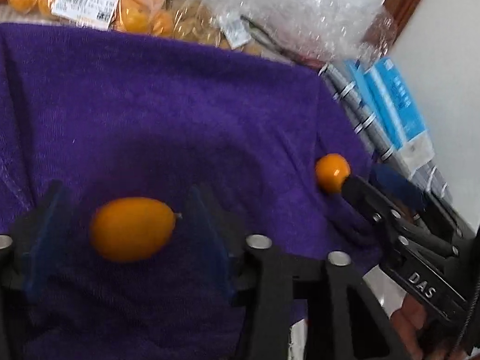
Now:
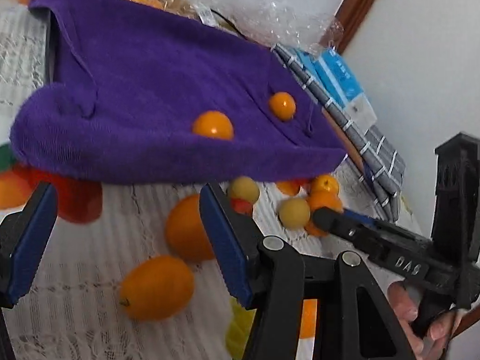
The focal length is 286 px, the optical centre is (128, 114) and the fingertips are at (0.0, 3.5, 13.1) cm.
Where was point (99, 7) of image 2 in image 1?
[65, 51]
